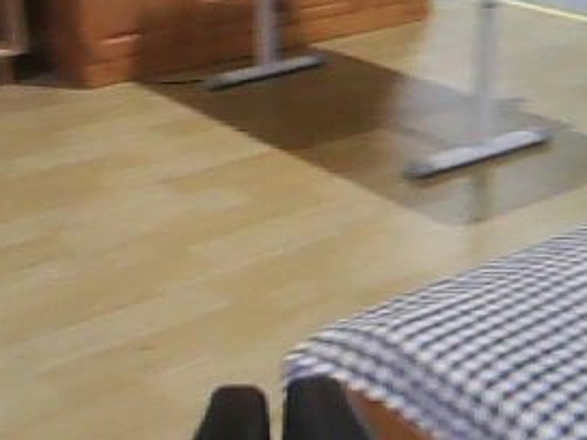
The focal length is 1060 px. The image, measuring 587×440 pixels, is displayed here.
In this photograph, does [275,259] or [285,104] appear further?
[285,104]

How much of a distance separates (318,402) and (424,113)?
10.400ft

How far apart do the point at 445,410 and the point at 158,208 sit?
65.38 inches

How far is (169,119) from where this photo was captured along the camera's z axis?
10.492ft

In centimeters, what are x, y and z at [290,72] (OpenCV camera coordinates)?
(-1.2, -50.8, 365.4)

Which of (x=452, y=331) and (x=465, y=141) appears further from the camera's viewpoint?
(x=465, y=141)

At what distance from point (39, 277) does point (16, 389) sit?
43.0cm

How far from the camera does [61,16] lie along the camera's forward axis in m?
3.471

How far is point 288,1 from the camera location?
153.52 inches

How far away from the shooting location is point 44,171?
2807 millimetres

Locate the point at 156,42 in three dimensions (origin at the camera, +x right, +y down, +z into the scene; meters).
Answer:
(-0.464, -0.601, 3.581)

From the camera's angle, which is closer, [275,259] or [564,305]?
[564,305]

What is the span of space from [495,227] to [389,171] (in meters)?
0.412

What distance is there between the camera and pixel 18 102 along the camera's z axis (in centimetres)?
335.1

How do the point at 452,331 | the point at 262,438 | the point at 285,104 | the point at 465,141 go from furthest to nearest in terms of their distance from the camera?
1. the point at 285,104
2. the point at 465,141
3. the point at 452,331
4. the point at 262,438

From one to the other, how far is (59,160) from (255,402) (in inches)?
112.38

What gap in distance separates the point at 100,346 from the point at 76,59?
5.563ft

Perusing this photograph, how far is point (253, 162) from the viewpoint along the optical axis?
2.874 meters

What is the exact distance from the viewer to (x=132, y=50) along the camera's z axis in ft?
11.579

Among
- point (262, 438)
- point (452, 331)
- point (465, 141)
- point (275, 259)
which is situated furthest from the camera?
point (465, 141)

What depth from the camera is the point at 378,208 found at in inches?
102.16

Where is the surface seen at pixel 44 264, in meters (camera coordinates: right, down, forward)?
(-0.544, 0.097, 2.322)

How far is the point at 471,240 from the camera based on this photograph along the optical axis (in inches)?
95.44
